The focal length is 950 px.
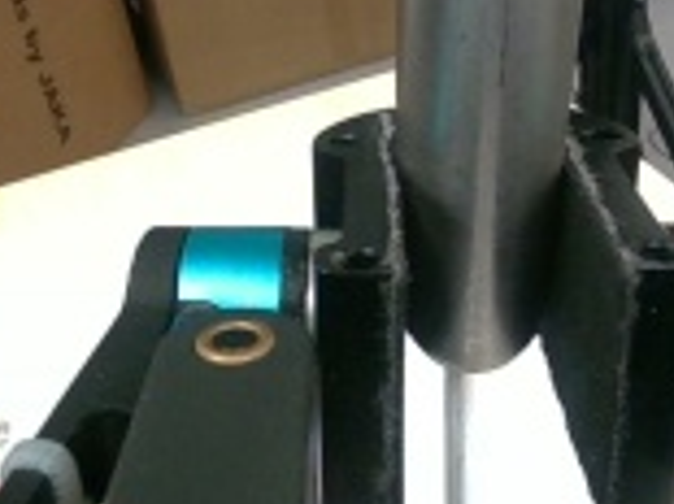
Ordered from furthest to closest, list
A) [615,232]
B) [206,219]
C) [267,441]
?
[206,219]
[615,232]
[267,441]

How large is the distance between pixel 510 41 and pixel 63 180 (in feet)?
2.13

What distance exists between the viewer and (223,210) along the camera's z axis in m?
0.62

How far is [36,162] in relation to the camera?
172.6cm

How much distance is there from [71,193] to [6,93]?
1.04 metres

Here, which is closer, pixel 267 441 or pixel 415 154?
pixel 267 441

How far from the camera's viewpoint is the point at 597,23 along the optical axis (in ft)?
4.87

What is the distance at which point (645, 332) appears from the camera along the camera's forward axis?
80 mm

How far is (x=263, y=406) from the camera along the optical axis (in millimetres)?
65

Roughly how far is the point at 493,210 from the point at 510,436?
0.37 metres

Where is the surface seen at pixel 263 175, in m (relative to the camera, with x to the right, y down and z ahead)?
(-0.050, -0.053, 0.645)

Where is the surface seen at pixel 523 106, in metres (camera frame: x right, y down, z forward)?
(0.017, -0.013, 0.086)

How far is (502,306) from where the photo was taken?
0.10 meters

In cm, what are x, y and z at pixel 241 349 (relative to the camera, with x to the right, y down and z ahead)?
(-0.7, 0.7, 7.1)

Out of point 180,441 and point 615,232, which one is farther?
point 615,232

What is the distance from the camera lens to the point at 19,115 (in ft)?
5.46

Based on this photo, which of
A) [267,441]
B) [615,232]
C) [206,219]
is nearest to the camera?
[267,441]

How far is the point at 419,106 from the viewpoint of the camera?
8.9 cm

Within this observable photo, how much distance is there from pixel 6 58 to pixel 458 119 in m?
1.66

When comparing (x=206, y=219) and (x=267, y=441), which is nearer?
(x=267, y=441)

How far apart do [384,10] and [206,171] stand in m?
1.51

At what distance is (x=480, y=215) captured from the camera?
3.61 inches
